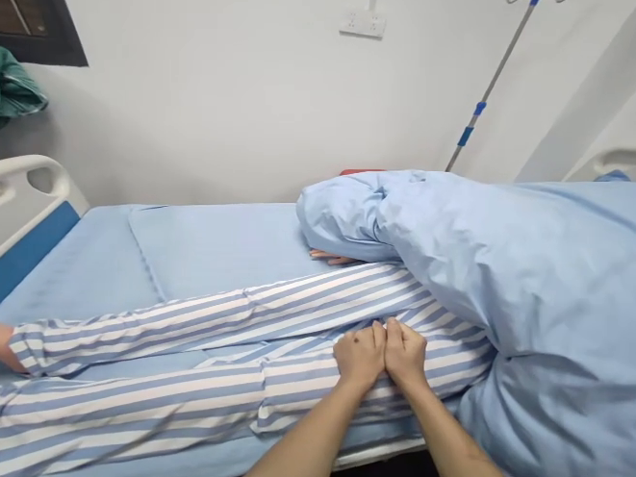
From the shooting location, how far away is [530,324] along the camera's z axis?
1.191 ft

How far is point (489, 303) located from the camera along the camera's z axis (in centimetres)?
42.3

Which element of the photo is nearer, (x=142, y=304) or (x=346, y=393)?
(x=346, y=393)

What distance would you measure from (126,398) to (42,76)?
1.61 meters

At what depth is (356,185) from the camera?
29.61 inches

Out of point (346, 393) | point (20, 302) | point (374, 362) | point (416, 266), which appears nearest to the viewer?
point (346, 393)

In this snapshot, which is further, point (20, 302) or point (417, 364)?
point (20, 302)

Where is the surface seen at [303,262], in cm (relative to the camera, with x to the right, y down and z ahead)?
(-4.0, 8.5, 81.7)

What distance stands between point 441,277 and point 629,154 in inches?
56.46

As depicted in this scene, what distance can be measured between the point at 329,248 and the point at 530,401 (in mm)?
542

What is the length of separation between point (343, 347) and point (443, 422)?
0.16 meters

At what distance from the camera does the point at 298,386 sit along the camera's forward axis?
43.5 cm

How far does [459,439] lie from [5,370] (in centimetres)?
70.1

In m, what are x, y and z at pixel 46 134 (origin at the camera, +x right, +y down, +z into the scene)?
(-1.156, -0.582, 1.273)

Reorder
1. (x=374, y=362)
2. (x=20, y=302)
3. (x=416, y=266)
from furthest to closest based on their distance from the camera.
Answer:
(x=20, y=302), (x=416, y=266), (x=374, y=362)

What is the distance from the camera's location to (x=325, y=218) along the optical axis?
72.6 cm

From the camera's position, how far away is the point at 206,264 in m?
0.76

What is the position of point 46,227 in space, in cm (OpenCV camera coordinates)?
(-69.3, -3.9, 76.5)

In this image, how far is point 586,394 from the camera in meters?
0.31

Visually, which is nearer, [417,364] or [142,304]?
[417,364]

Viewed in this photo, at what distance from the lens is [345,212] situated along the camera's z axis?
68.1cm

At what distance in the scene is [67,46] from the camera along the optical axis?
96.3 cm

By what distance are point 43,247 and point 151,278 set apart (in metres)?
0.31
